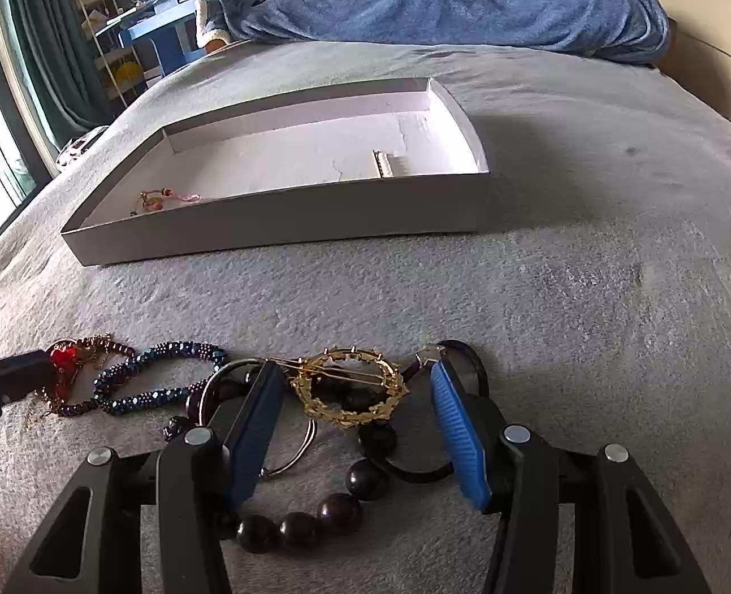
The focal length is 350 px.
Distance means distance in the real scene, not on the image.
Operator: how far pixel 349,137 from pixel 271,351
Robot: Looks like 20.6 cm.
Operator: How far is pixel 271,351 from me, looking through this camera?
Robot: Depth: 14.7 cm.
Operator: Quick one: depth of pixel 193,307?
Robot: Somewhere near 16.9 cm.
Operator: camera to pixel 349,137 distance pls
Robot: Approximately 27.5 cm.
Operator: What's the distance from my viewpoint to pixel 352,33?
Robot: Its depth is about 73.7 cm.
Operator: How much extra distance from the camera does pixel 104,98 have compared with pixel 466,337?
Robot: 122.9 cm, approximately.
